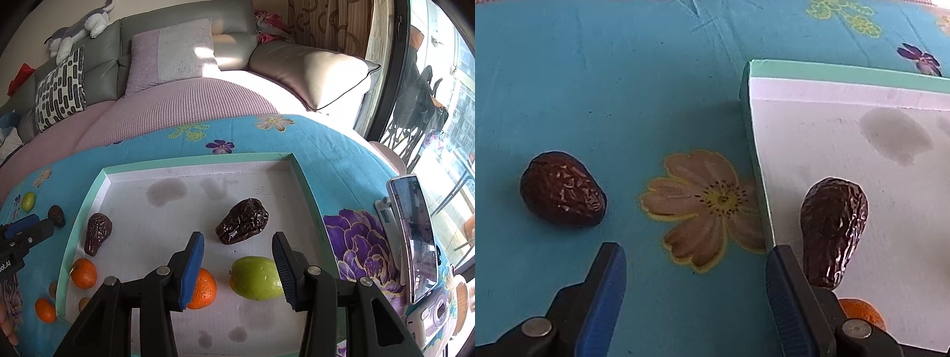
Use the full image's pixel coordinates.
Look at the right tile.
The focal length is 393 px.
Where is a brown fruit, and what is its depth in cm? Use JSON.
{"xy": [563, 190], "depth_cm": 17.7}
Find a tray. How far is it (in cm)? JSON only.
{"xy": [891, 75], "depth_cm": 24.9}
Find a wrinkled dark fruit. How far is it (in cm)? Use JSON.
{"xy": [833, 230], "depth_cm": 17.0}
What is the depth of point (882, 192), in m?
0.216
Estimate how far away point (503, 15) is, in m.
0.288
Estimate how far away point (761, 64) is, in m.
0.232
